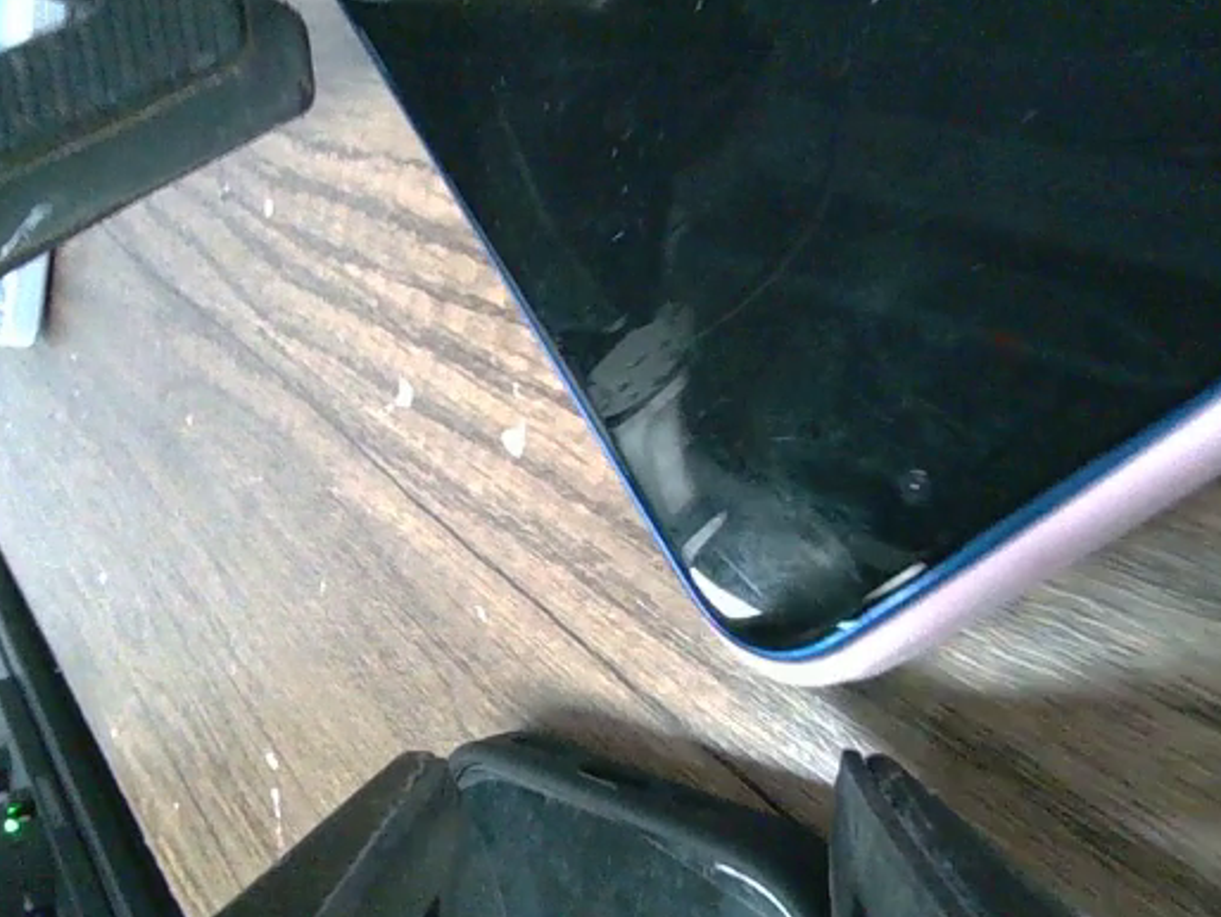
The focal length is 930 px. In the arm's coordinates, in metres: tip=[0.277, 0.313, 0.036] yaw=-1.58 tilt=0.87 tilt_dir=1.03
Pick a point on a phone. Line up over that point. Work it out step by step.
Phone: pixel (927, 236)
Where the gripper would land: (777, 758)
Offset right in the picture ≈ 0.026 m
Offset up in the picture ≈ 0.055 m
Picture right, in the arm's axes = (cos(yaw), sin(yaw)) = (cos(-1.58), sin(-1.58)) = (-0.009, -1.000)
Picture up, in the arm's axes = (-sin(yaw), cos(yaw)) = (1.000, -0.009)
Move = offset right × picture right + offset up × picture up = 0.026 × (-0.009, -1.000) + 0.055 × (1.000, -0.009) = (0.055, -0.026) m
Goal = tip + move = (0.277, 0.313) + (0.055, -0.026) = (0.332, 0.287) m
Length of the move = √(0.055² + (-0.026)²) = 0.061 m
Lined up before moving (within 0.02 m)? 0.061 ≥ 0.02, so no
